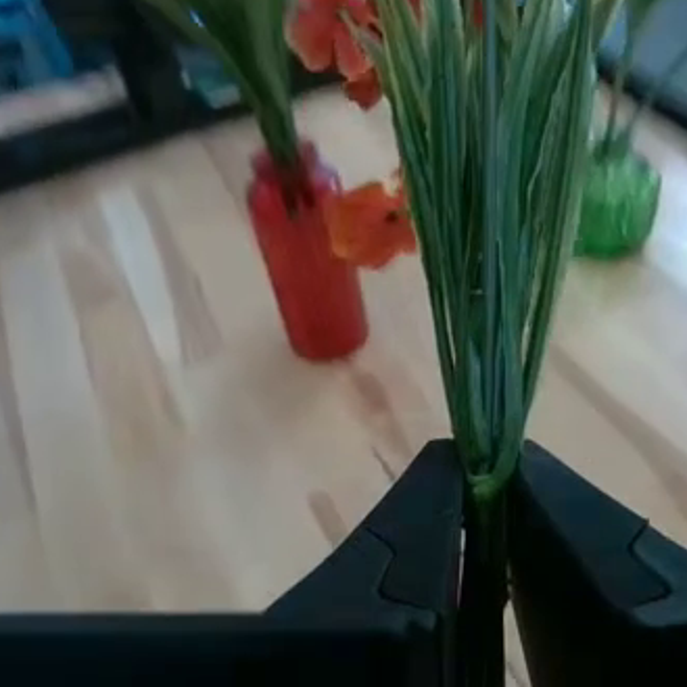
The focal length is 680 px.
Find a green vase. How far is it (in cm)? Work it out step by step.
Location: (621, 201)
Edge pixels: (611, 256), (628, 151)
Size in pixels = sqrt((628 - 611)^2 + (256 - 151)^2) = 106 px
True size ≈ 6.8 cm
Distance = focal length * true size / size in pixels = 680 * 6.8 / 106 = 43.6 cm
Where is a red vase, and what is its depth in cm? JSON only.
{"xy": [314, 280], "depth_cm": 37.6}
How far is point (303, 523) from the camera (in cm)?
34.6
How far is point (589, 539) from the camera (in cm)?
7.1
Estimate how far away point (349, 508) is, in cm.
35.0
